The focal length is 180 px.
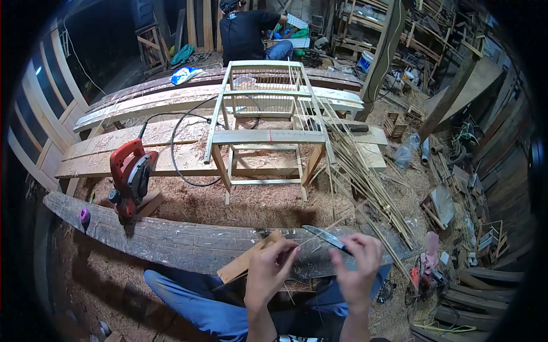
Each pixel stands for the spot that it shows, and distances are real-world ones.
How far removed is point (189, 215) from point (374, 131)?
0.954 metres

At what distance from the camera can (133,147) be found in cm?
42.1

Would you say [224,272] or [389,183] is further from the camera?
[389,183]

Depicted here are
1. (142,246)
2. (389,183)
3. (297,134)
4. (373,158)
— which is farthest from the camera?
(389,183)

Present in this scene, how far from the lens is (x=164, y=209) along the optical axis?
785 mm

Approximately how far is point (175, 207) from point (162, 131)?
0.421 meters

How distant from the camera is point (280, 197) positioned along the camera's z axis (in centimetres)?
93.6

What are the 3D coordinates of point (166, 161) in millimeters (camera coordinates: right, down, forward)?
(-369, -40, 518)

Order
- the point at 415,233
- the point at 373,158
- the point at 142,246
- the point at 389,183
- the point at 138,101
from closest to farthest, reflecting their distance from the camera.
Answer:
the point at 142,246 < the point at 415,233 < the point at 373,158 < the point at 138,101 < the point at 389,183

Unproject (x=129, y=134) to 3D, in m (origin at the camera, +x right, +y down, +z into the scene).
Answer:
(-0.657, -0.178, 0.575)

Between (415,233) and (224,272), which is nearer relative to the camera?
(224,272)

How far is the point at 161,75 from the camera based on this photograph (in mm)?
2138

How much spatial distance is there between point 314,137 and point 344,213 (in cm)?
84.4

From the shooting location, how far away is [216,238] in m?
0.395

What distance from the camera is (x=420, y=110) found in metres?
1.561

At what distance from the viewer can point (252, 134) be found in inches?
11.77

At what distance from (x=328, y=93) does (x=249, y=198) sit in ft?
2.177

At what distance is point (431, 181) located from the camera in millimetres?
1186

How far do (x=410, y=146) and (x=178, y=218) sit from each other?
181.2cm

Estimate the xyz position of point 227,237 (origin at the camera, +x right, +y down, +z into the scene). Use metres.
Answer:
(-0.117, 0.156, 0.400)

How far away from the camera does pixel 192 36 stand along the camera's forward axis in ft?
7.129

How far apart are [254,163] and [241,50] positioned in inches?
43.63
